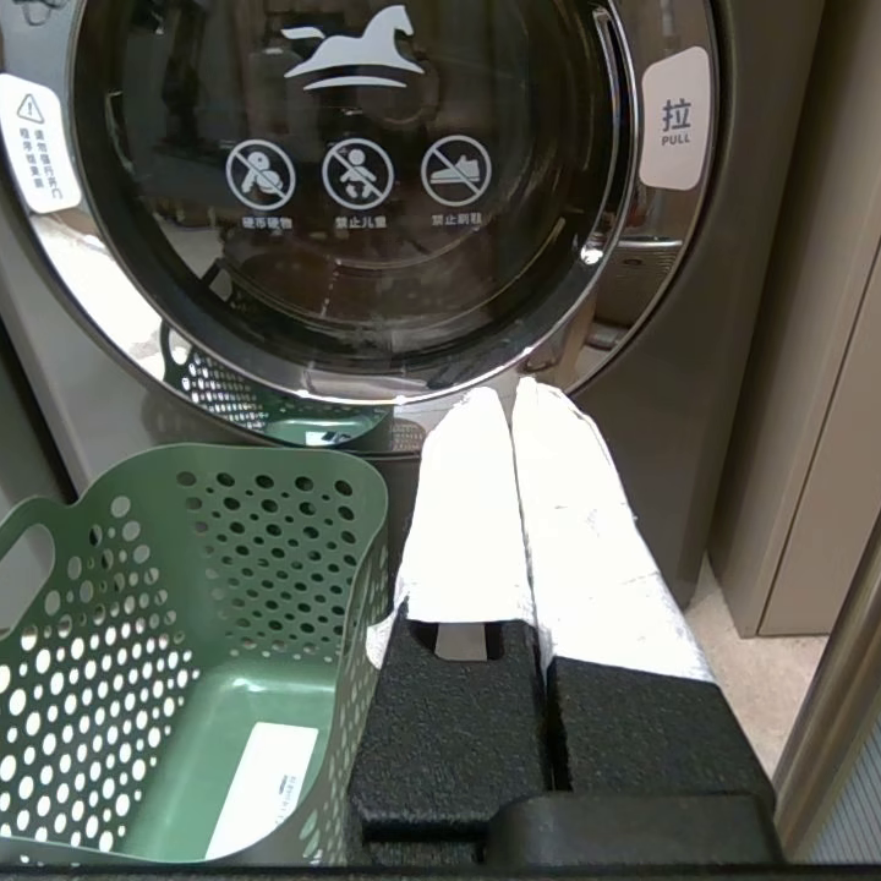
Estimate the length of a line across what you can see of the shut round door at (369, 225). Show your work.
True size ≈ 51.4 cm
Edges: (32, 225), (694, 225)
Size in pixels = 694 − 32 = 662 px
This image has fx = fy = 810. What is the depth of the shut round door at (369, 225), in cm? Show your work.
Distance from the camera = focal length × true size / size in pixels = 810 × 51.4 / 662 = 62.9 cm
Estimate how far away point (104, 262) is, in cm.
63.9
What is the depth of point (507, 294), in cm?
66.9
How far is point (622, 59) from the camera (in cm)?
55.3
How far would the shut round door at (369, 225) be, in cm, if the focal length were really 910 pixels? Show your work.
Distance from the camera = focal length × true size / size in pixels = 910 × 51.4 / 662 = 70.7 cm
